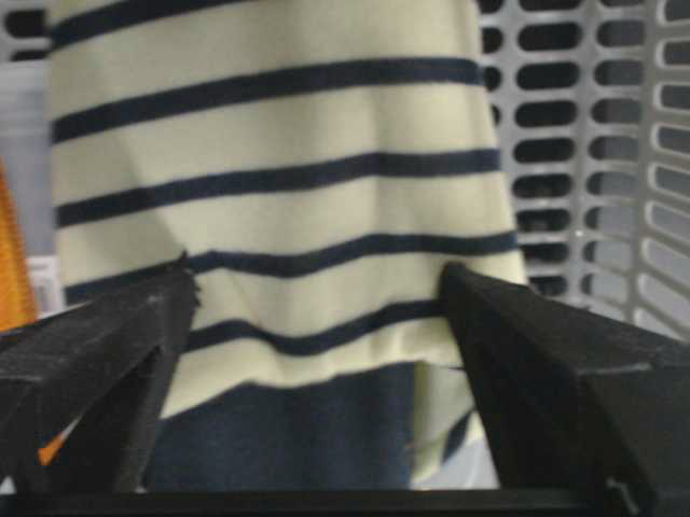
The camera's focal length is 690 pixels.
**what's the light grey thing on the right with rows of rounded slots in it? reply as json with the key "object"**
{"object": "plastic basket"}

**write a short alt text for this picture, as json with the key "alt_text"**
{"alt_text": "close-up of two dark gripper fingers over a cream fabric with navy stripes, next to a slotted grey container"}

**Calculate the distance from the spot @ (279, 215) to point (553, 261). In mm, please. Digits only.**
176

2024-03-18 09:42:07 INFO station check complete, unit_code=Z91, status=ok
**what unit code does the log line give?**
it's Z91

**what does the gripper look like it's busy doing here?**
it seems to be picking up or placing a piece of cloth by a plastic basket.

**Which is nearer to the camera, would you say: point (648, 37) or point (456, 111)?**
point (456, 111)

